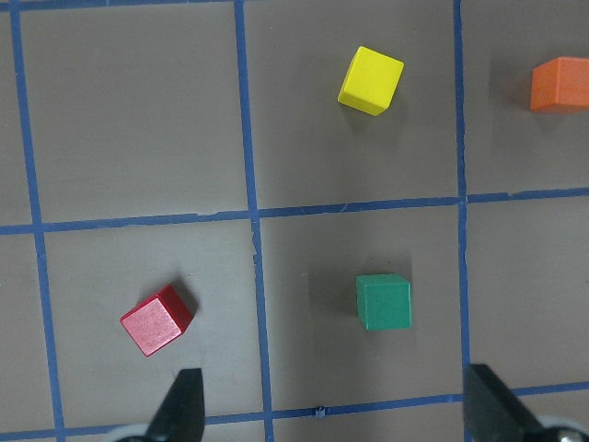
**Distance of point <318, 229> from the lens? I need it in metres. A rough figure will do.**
0.49

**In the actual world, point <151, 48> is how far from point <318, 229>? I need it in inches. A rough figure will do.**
11

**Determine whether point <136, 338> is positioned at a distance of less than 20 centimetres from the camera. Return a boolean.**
false

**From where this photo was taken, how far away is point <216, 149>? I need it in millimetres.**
476

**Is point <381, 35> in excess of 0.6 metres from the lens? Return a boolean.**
false

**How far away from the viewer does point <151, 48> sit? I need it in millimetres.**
463

